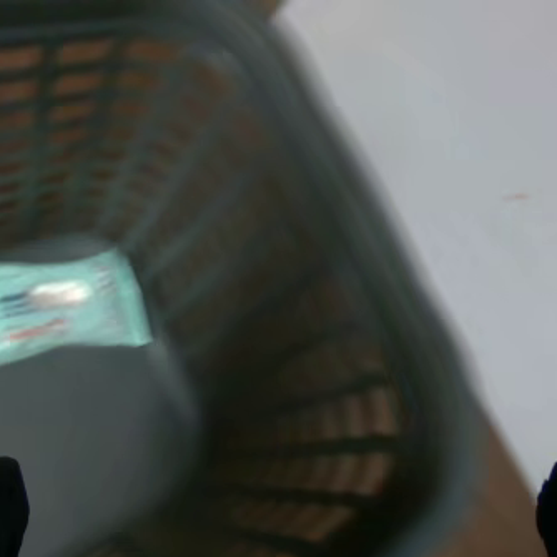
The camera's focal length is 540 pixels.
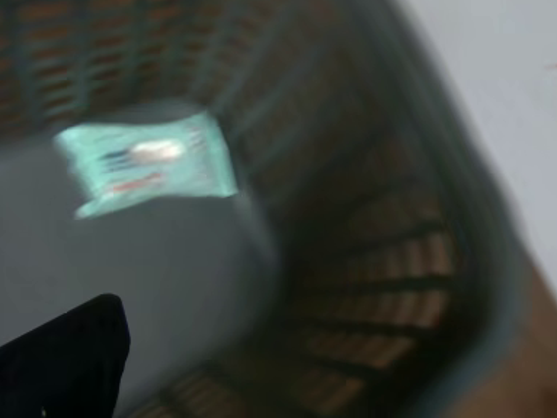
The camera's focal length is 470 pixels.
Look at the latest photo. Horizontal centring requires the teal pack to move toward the right.
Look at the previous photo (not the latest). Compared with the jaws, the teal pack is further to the left in the image.
